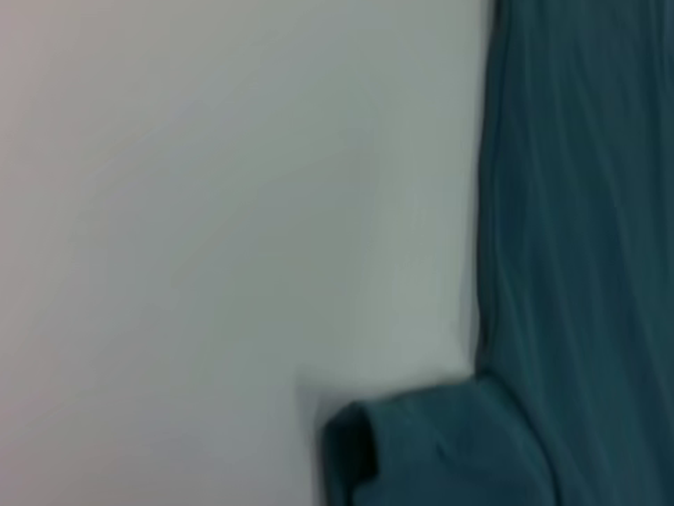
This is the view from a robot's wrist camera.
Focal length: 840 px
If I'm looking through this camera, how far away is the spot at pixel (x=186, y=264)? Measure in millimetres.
It's 187 millimetres away.
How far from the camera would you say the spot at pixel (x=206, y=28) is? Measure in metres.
0.214 metres from the camera.
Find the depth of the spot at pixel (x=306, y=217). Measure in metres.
About 0.223 metres from the camera.
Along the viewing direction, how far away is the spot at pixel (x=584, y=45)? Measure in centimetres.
Depth: 42.5 centimetres.
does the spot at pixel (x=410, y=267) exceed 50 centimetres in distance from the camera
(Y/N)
N
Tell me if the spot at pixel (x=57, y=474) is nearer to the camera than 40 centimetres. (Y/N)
Y
